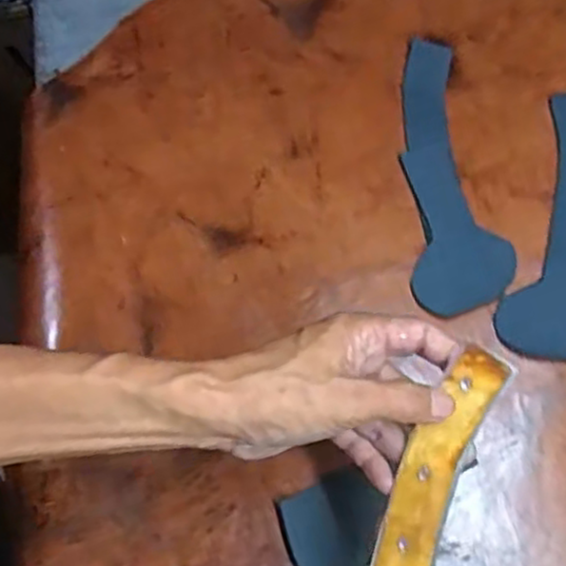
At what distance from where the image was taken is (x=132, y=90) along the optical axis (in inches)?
22.34

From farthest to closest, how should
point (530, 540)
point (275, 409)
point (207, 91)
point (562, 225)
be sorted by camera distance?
point (207, 91), point (562, 225), point (530, 540), point (275, 409)

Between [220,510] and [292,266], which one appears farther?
[292,266]

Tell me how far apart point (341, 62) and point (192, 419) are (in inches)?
13.47

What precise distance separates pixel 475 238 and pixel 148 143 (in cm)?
25.2

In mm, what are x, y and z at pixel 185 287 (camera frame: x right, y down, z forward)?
(-69, 4, 510)

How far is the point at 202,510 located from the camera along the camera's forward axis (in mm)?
453

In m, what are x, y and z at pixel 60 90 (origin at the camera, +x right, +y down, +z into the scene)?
(-0.173, -0.149, 0.568)

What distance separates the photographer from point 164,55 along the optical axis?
1.891 ft

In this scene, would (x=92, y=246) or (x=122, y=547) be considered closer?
(x=122, y=547)

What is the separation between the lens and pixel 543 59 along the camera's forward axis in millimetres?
556

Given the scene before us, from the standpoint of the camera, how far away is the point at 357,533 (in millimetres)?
439

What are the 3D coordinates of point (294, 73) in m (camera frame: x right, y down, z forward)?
(0.009, -0.163, 0.572)

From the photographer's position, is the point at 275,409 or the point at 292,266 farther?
the point at 292,266

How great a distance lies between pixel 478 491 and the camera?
449 millimetres

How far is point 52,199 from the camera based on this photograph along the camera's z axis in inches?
20.87

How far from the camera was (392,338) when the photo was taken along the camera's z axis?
1.220 ft

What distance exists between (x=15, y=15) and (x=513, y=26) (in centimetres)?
116.1

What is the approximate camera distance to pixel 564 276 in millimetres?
493

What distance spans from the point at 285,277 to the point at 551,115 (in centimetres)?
23.2

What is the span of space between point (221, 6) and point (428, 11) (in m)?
0.166

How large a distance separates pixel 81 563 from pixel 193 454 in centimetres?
9.4

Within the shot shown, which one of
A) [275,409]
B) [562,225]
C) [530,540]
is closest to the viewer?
[275,409]
